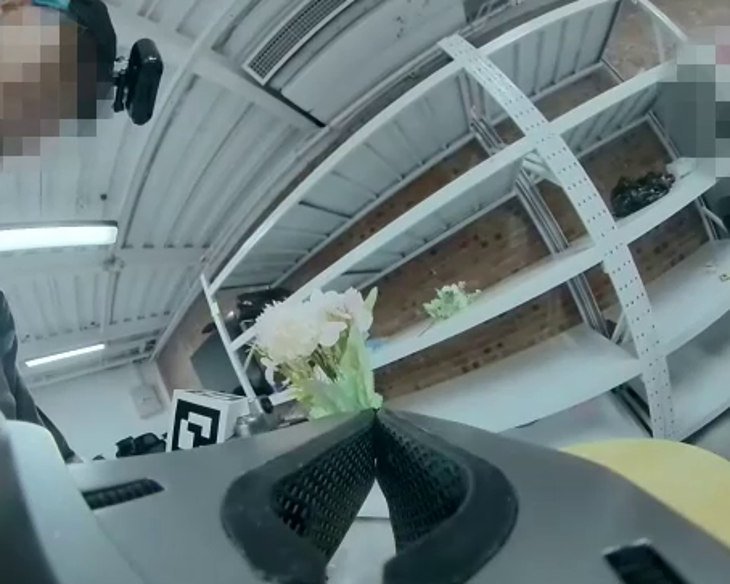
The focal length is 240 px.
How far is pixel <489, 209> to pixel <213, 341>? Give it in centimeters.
approx 238.8cm

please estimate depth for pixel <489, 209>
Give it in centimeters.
Around 123.2cm.

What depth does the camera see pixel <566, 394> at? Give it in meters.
Somewhere near 0.668m.

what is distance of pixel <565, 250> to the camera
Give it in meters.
Its depth is about 1.011m.

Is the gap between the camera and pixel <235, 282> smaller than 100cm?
no

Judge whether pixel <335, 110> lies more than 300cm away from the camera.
no

